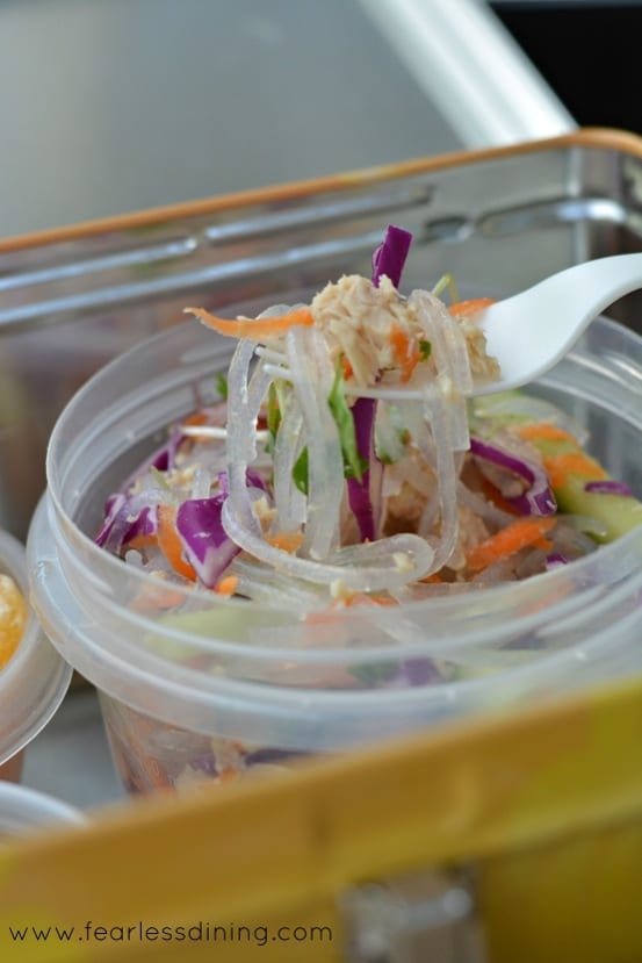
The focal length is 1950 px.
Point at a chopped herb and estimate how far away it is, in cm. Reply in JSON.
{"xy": [345, 425], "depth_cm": 32.1}
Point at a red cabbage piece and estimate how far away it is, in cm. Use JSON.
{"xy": [368, 405], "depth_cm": 33.3}
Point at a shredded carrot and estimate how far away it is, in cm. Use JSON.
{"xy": [253, 324], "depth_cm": 32.8}
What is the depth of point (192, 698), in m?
0.31
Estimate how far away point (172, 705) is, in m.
0.31
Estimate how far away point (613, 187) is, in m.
0.41
